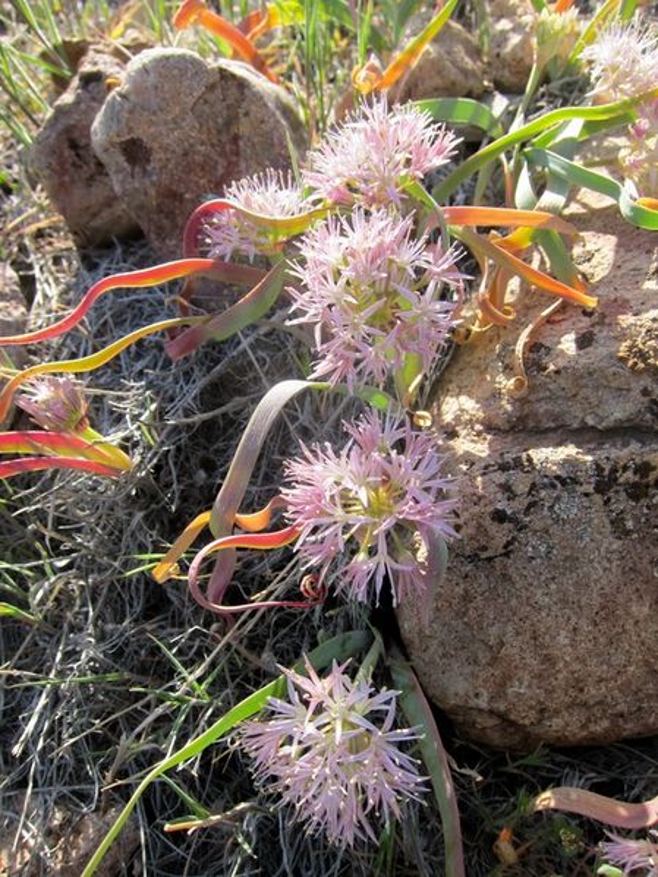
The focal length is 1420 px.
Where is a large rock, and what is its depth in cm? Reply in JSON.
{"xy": [553, 516], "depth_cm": 39.2}
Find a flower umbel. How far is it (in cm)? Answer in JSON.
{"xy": [370, 507], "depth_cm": 36.2}
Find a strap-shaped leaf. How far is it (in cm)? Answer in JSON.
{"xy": [249, 460], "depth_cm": 39.0}
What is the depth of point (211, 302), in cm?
47.7
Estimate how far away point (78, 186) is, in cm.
50.1
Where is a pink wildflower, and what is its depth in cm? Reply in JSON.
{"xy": [334, 754], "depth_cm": 34.9}
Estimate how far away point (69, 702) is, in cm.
42.1
